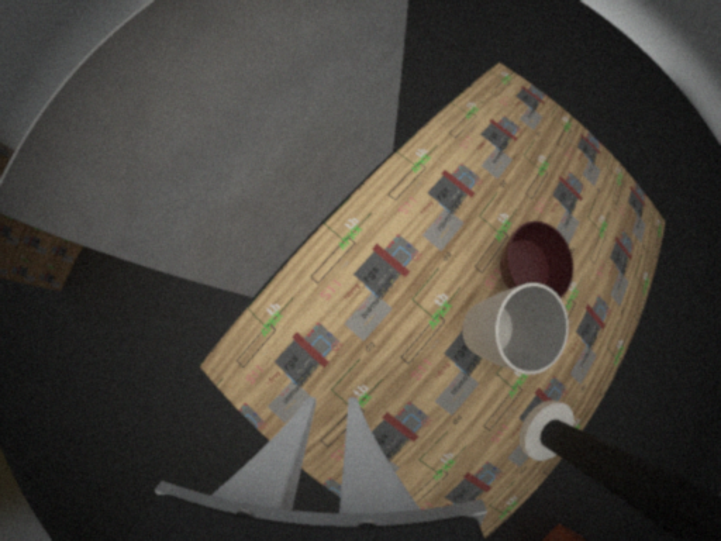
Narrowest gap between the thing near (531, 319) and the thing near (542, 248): 0.7 centimeters
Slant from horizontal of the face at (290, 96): 90 deg
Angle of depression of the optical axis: 79 deg
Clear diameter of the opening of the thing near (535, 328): 8.0 centimeters
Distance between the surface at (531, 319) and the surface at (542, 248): 11.9 centimeters
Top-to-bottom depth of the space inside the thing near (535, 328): 11.1 centimeters
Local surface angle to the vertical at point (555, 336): 1 deg
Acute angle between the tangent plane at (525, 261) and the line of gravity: 90 deg
